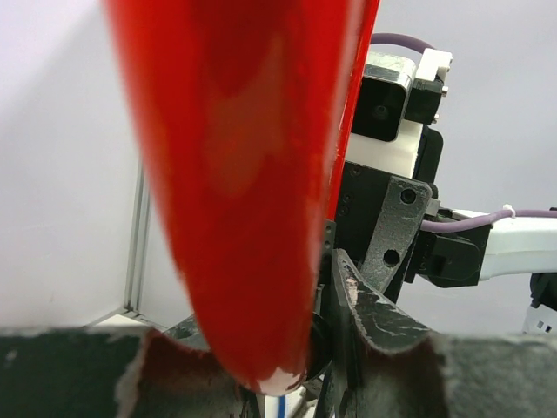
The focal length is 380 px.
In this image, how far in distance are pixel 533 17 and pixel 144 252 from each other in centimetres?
95.9

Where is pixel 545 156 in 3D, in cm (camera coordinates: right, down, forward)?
(48.2, -9.5, 64.0)

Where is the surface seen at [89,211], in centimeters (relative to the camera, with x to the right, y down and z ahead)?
(-38.9, 0.5, 80.4)

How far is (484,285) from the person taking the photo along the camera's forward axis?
27.55 inches

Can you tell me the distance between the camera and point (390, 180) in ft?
0.63

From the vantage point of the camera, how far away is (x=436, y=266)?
29.3 centimetres

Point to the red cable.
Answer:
[254, 218]

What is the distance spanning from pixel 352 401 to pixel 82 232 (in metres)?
0.84

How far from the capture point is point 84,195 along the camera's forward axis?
78.6 cm

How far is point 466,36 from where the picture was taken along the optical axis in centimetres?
66.3

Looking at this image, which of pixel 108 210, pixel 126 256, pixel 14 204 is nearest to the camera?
pixel 14 204

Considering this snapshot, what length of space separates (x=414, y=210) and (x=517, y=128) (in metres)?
0.61

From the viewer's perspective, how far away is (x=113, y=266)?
909 mm

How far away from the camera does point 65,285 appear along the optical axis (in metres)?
0.79

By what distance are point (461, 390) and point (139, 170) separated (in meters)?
0.95

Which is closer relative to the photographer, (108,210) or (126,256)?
(108,210)

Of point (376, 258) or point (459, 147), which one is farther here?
point (459, 147)

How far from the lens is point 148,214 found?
0.94 meters
